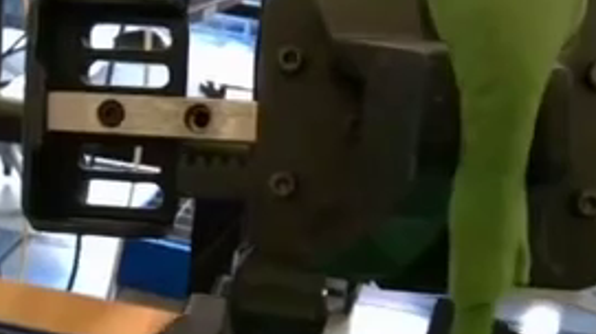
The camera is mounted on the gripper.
(1) How far back from the lens is the point at (x=64, y=93) (cm)? Just the number.
Solution: 14.5
(2) How far does the camera sit from the point at (x=588, y=104) (cm)? Just the number.
Solution: 13.5
(3) Which object has the greater depth, the point at (x=49, y=203) or the point at (x=546, y=9)?
Solution: point at (x=49, y=203)
(4) How far is the point at (x=278, y=174) from where the picture was taken (cm)? Just the number.
Solution: 13.7
(5) how far away is the point at (x=67, y=308) from the camera in this shot
I need it in cm. Just the number.
Solution: 70.7
